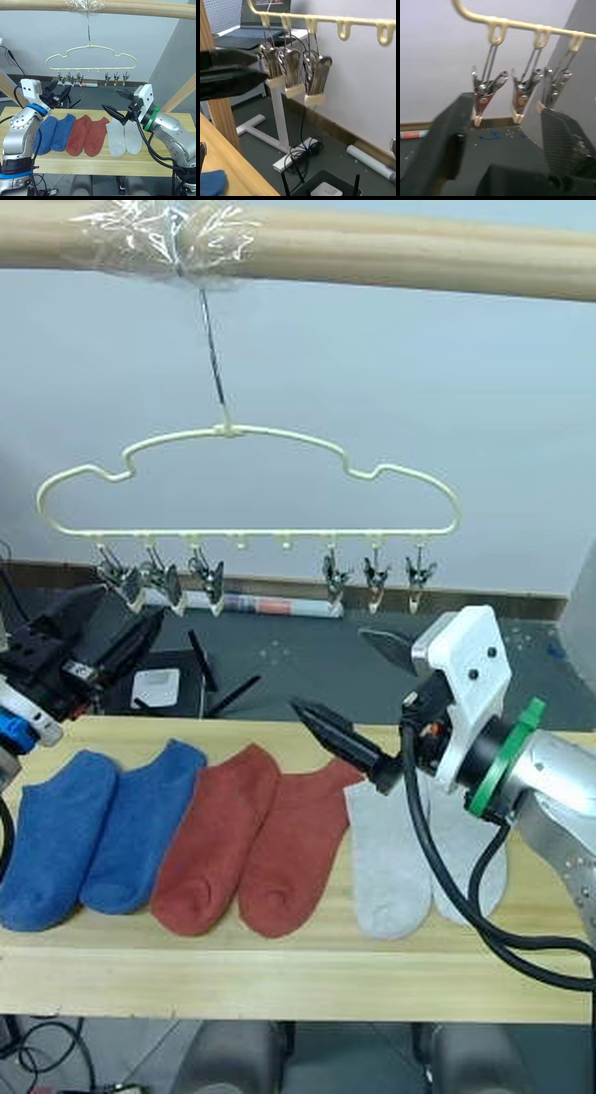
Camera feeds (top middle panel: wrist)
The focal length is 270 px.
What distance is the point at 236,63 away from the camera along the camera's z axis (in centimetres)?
24.6

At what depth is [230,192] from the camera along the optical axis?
1.292ft

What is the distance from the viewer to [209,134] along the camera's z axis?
535 mm

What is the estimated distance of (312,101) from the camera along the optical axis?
26.5 centimetres

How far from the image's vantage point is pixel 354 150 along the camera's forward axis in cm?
133.4

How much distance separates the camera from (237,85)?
9.24 inches

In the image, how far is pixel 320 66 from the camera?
24.8cm

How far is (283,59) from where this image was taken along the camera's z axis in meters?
0.234

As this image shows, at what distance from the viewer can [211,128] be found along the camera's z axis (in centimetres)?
55.3
